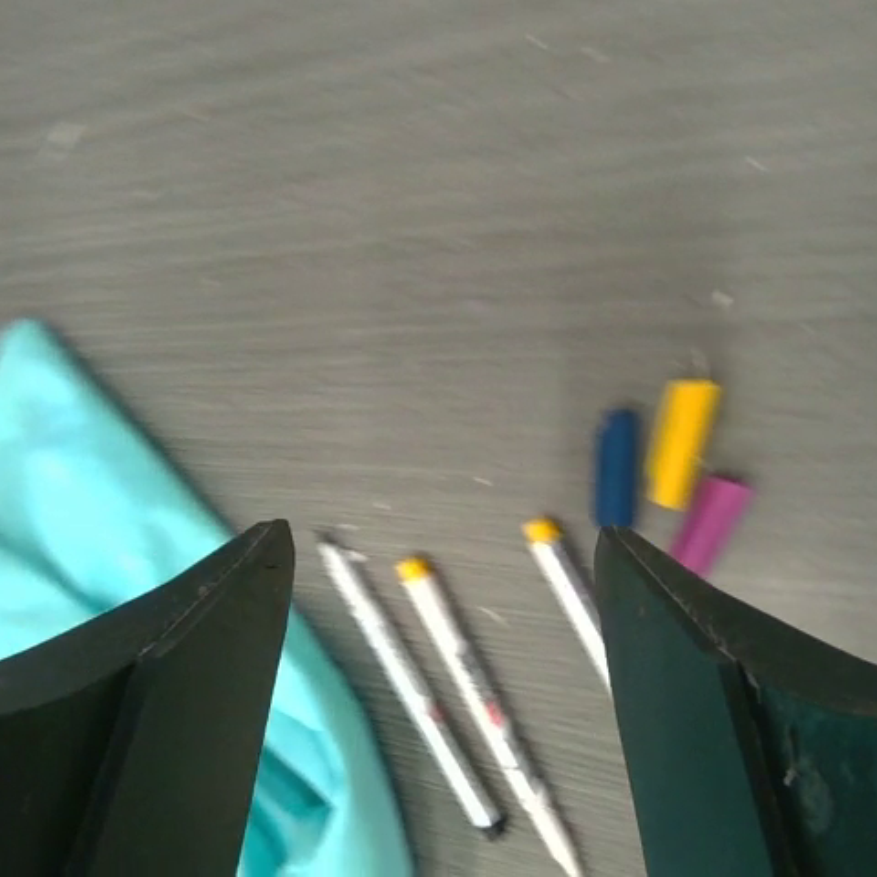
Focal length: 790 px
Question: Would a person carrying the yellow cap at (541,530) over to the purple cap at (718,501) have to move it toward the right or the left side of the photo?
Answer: right

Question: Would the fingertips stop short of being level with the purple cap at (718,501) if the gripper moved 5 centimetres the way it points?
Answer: yes

